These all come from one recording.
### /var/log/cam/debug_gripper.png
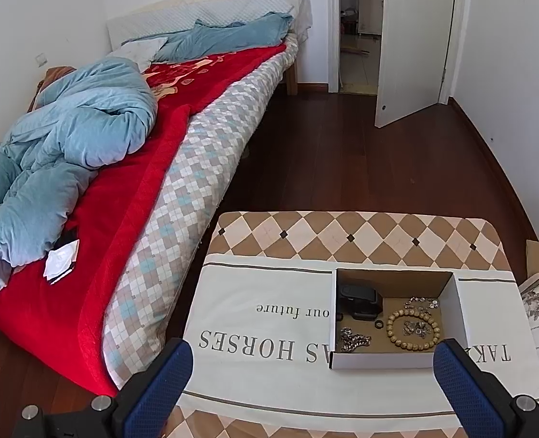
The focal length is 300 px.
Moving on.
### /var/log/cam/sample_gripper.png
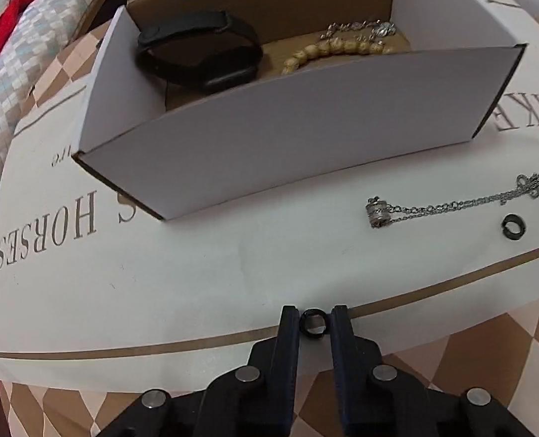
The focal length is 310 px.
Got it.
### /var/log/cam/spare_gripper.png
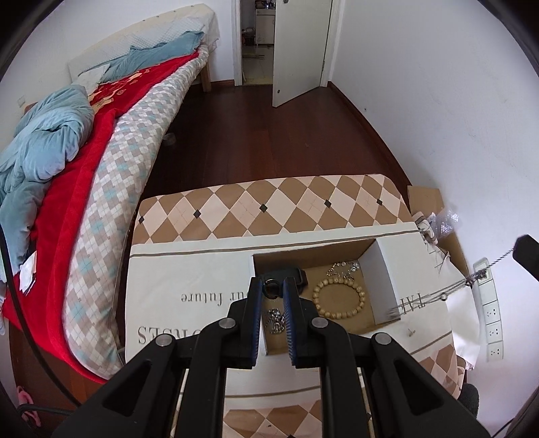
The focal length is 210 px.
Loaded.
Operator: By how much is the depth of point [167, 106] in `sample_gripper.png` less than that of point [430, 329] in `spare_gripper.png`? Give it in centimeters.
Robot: 6.7 centimeters.
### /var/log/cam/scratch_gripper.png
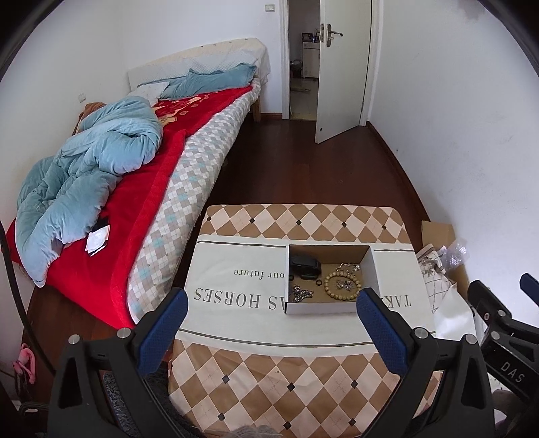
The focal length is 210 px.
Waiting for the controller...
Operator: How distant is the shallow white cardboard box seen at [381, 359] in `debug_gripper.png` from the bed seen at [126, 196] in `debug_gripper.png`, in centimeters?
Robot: ~59.0 centimeters.
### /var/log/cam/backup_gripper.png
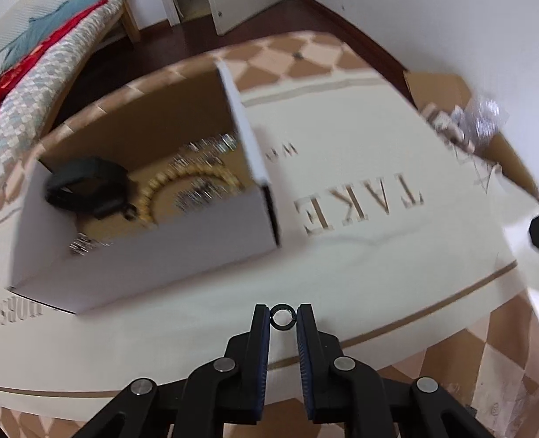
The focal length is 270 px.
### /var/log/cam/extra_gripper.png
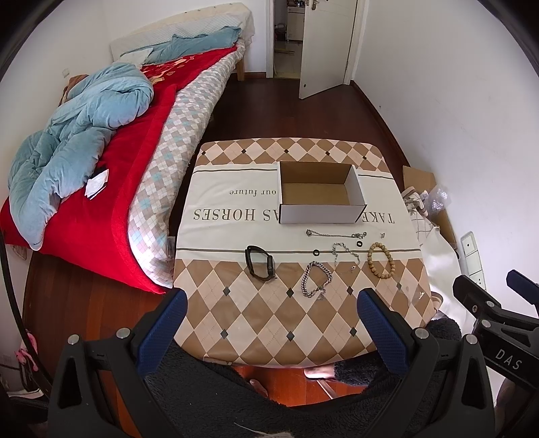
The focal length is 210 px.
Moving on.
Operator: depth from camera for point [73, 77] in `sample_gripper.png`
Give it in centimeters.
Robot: ~24.8 centimeters.
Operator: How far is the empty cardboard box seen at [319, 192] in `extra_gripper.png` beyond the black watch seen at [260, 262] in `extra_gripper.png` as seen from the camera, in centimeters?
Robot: ~8.4 centimeters.
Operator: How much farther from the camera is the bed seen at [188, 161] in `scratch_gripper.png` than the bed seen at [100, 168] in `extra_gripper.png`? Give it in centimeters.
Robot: 21.8 centimeters.
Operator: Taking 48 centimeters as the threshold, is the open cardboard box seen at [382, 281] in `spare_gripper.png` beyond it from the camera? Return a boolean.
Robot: False
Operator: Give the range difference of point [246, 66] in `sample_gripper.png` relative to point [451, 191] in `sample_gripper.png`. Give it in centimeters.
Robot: ~4.1 centimeters.
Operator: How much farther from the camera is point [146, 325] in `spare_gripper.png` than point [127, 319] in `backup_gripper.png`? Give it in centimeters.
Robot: 9.1 centimeters.
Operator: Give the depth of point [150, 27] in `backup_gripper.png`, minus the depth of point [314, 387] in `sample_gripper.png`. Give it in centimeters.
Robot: 137.7 centimeters.
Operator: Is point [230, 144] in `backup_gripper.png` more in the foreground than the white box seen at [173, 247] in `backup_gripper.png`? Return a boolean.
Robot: False
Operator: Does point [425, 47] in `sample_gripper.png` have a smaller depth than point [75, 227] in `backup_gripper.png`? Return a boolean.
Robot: True
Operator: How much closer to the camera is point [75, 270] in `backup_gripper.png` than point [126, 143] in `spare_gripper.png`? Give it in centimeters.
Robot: 33.9 centimeters.
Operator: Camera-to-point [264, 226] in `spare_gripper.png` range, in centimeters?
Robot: ~35.0 centimeters.
